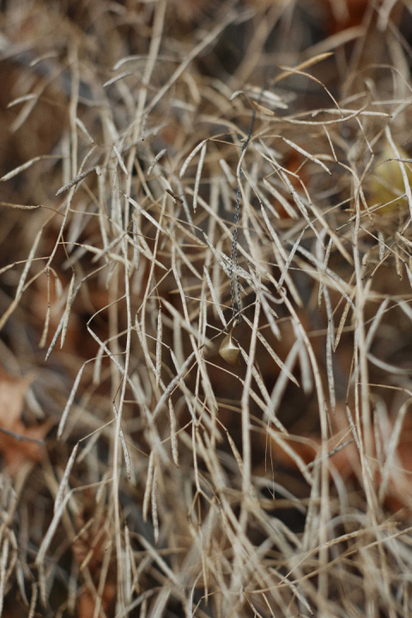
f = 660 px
- What's the depth of the oval pendant at (230, 348) in this frame? Use centimeters. A rough figure will do. Number only.
= 31
- Could you tell me the width of the oval pendant at (230, 348)? Use centimeters. A rough figure will do. Number only.
= 1
